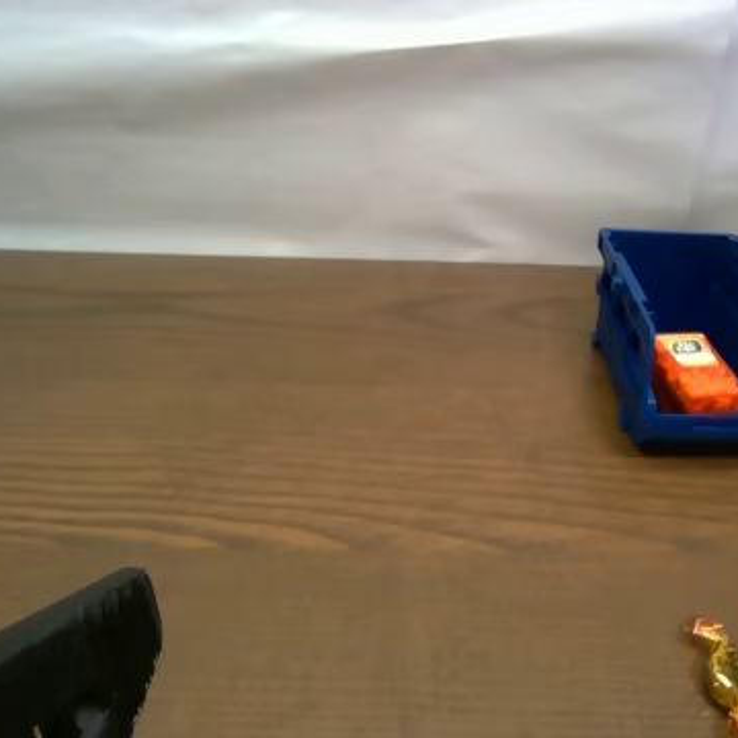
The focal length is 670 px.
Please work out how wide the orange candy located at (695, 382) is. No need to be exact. 4cm.
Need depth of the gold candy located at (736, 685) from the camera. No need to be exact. 26cm.
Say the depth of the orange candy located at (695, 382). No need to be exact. 37cm.
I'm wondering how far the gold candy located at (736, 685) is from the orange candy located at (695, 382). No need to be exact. 17cm.
